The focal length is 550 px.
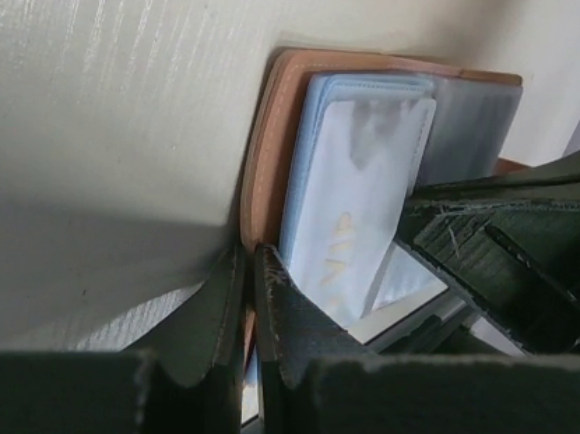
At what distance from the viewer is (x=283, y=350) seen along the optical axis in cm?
7.8

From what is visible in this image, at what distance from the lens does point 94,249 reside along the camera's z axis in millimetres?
108

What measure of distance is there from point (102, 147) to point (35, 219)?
0.017 m

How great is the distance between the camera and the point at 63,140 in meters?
0.090

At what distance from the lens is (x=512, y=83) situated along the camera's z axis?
0.914 feet

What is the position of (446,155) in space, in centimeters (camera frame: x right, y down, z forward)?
(6.3, -2.5, 22.4)

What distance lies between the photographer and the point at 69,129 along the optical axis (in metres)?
0.090

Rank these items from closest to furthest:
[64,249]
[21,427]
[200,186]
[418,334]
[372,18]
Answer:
[21,427] → [64,249] → [200,186] → [372,18] → [418,334]

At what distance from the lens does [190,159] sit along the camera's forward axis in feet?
0.391

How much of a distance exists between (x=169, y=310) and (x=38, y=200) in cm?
5.7

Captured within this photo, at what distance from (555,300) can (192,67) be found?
0.508 feet

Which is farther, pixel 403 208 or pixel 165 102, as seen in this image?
pixel 403 208

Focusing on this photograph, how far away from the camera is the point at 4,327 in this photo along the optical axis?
0.098 metres

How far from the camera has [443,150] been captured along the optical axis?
0.221 meters

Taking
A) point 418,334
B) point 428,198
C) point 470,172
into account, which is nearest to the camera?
point 428,198

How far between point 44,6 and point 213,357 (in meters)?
0.056

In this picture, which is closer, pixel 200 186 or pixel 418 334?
pixel 200 186

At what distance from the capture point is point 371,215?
0.611ft

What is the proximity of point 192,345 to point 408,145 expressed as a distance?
0.128 m

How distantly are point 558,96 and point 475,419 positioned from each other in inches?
19.82

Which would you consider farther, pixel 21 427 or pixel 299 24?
pixel 299 24

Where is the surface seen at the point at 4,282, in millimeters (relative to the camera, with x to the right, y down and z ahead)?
(-50, 12, 94)

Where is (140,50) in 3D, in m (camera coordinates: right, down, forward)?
(-0.027, -0.029, 0.094)
